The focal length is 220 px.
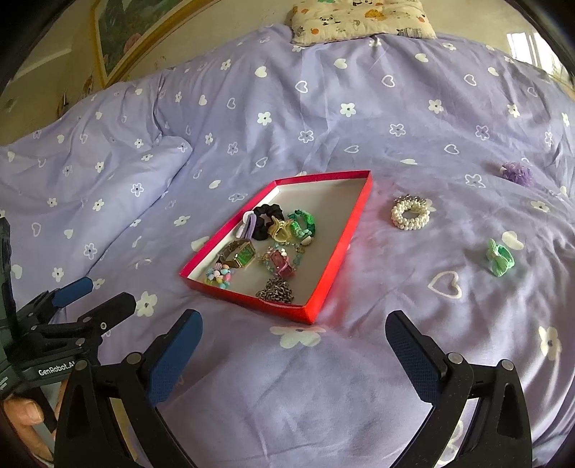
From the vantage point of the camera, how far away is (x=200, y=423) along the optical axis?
0.365 feet

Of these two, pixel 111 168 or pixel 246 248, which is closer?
pixel 246 248

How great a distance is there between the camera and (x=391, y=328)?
0.097 metres

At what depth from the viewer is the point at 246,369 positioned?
0.136 m

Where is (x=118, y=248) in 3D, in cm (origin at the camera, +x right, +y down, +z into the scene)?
(-46.3, 0.3, 45.6)

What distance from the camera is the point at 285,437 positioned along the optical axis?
0.104m

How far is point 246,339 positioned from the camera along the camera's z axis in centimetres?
15.8

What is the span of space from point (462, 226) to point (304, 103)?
49.5 cm

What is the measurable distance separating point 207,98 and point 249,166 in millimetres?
323

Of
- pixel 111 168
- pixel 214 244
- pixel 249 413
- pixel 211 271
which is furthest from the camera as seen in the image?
pixel 111 168

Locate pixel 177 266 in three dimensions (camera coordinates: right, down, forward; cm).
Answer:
(-19.1, 3.2, 33.2)

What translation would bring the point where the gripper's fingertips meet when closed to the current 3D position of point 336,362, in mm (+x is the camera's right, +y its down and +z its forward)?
(28, 40, 2)

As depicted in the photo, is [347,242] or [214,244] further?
[214,244]

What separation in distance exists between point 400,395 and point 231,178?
59.0 centimetres

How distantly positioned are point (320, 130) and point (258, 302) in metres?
0.504

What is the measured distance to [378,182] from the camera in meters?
0.360

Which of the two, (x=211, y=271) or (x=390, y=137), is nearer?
(x=211, y=271)

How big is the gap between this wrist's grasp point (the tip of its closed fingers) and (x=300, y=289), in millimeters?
100

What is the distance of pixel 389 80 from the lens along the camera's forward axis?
425 mm

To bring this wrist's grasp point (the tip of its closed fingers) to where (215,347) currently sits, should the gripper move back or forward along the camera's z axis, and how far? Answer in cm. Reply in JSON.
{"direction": "forward", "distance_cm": 3.2}

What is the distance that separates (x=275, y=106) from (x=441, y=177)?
478 mm

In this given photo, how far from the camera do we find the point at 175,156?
667 millimetres

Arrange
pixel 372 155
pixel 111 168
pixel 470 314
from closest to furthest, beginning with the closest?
pixel 470 314 → pixel 372 155 → pixel 111 168

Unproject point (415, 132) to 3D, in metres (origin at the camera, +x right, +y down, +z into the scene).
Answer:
(0.309, -0.286, 0.436)

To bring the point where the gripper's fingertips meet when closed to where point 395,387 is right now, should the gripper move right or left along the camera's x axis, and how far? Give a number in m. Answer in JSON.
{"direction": "right", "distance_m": 0.063}

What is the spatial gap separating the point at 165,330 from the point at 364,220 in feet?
0.967

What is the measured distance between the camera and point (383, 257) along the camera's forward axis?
231 mm
